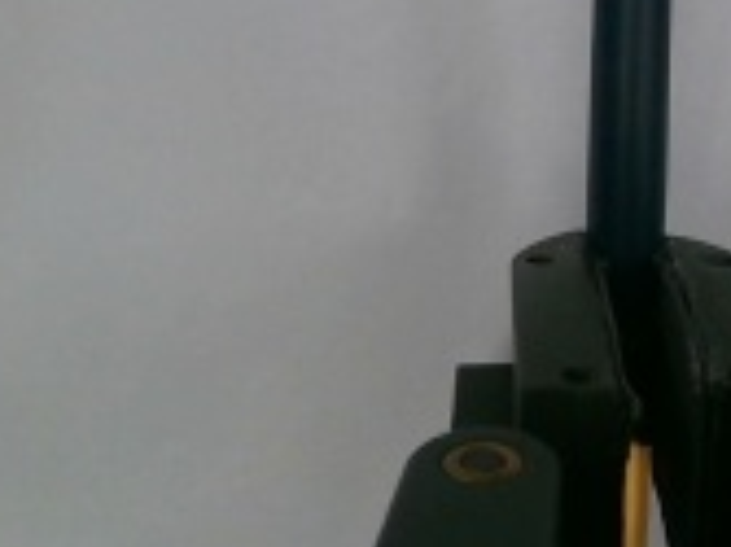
Prompt: Which is further into the scene, the surface at [28, 124] or the surface at [650, 229]?
Response: the surface at [28, 124]

Prompt: I want to know how far the surface at [330, 509] is from the camera. Use cm.
Response: approx. 13.7 cm

Prompt: From this vantage point, how far off is the surface at [194, 321], in cm?
Response: approx. 13.5 cm

Prompt: What's the z-distance of the surface at [19, 417] from the camera, in cm?
Response: approx. 14.1 cm

